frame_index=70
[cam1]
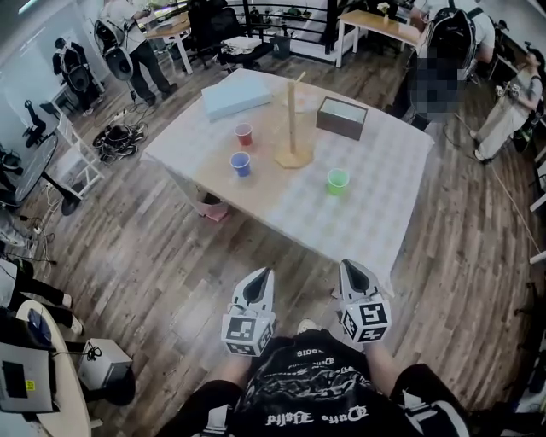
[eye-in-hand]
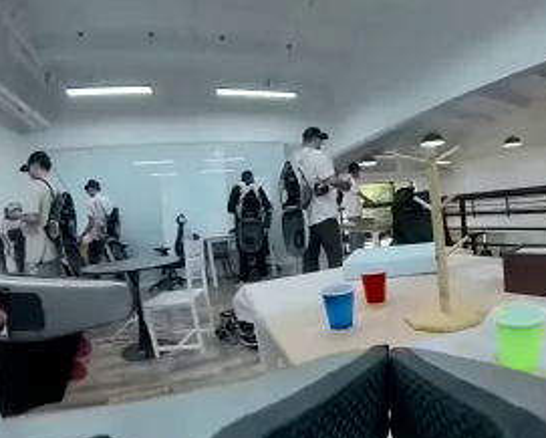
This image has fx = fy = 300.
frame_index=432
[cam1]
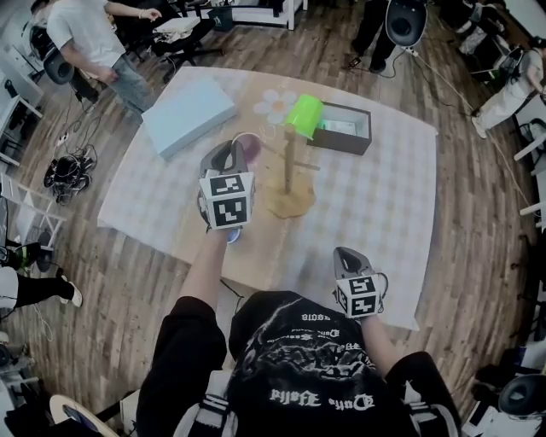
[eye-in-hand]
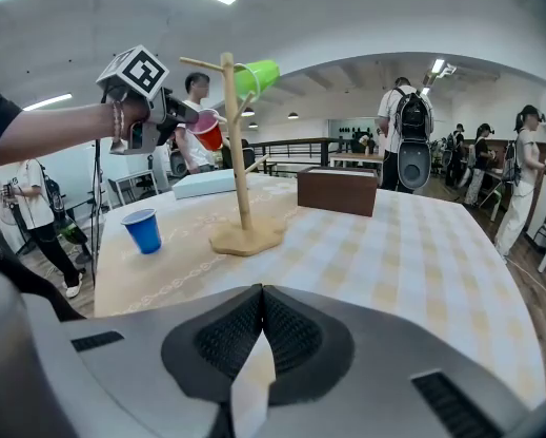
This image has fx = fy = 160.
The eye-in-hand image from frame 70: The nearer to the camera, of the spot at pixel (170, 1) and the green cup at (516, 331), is the green cup at (516, 331).
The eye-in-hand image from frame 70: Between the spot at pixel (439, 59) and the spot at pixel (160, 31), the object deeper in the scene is the spot at pixel (160, 31).
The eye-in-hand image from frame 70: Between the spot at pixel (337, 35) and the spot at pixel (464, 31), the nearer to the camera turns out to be the spot at pixel (464, 31).
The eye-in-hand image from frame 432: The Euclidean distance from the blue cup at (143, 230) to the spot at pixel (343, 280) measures 0.3 metres.
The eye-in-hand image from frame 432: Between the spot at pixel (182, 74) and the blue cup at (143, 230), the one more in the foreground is the blue cup at (143, 230).
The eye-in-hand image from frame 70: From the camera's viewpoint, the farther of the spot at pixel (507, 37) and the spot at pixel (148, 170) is the spot at pixel (148, 170).
